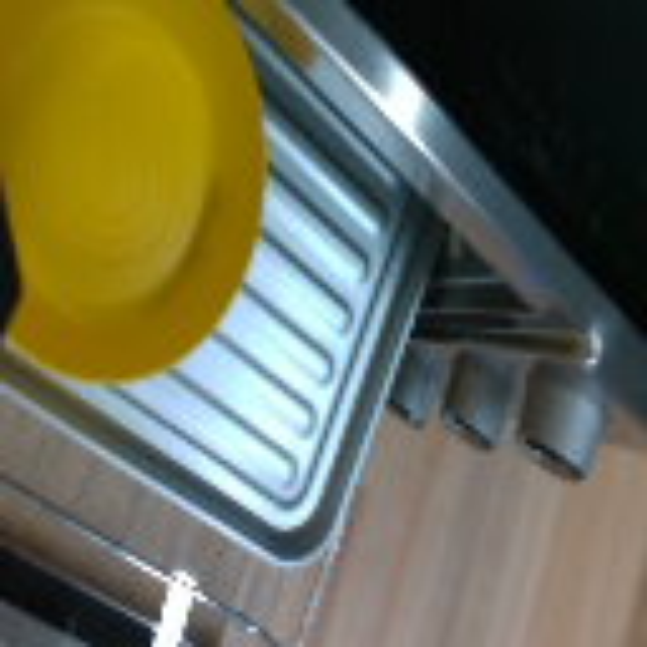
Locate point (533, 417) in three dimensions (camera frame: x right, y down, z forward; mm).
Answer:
(93, 32, 278)

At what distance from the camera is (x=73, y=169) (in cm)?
27.3

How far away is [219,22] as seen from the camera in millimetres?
257

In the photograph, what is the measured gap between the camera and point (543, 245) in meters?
0.230

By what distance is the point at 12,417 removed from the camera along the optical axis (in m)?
0.351

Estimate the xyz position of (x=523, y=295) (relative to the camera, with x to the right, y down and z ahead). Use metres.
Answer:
(0.079, -0.008, 0.248)

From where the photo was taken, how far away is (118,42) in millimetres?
276

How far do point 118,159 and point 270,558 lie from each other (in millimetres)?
153

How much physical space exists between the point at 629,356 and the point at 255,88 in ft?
0.557

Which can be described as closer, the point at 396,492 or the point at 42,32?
the point at 42,32

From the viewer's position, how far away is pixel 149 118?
28.3 cm

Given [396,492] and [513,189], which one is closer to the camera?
[513,189]

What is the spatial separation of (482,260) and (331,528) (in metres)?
0.122

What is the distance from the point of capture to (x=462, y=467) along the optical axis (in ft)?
1.482

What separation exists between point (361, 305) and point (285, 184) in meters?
0.061

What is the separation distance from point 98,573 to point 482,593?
265 millimetres

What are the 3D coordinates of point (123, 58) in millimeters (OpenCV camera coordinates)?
(-88, -87, 278)

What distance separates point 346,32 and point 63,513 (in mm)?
270

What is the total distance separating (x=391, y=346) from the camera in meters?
0.321

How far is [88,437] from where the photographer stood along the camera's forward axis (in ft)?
0.882
